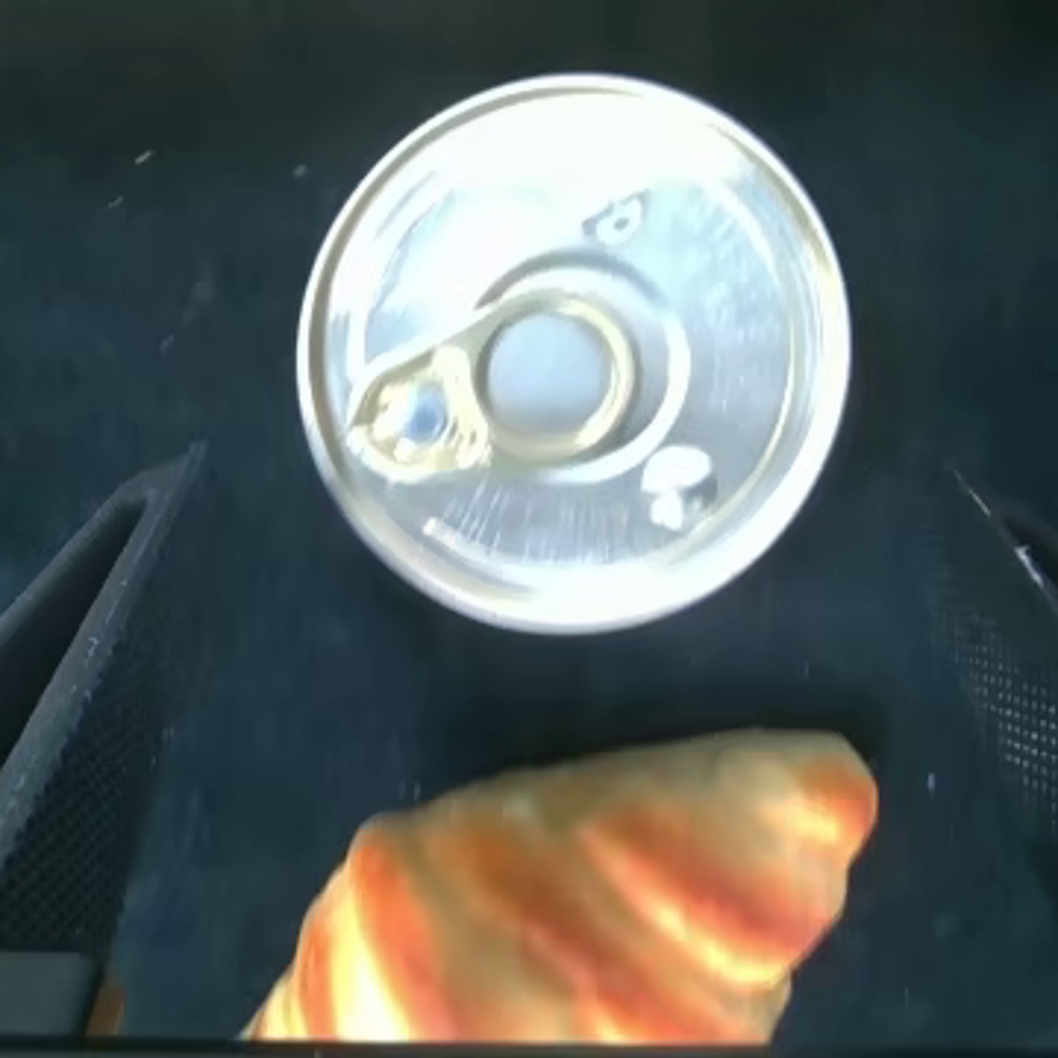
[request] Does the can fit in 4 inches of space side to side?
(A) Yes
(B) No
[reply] A
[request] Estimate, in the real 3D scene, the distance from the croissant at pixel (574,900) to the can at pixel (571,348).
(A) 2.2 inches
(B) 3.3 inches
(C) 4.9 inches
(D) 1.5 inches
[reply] B
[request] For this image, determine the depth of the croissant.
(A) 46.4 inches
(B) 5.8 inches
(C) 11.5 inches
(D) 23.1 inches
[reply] B
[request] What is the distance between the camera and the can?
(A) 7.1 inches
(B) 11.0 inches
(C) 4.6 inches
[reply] C
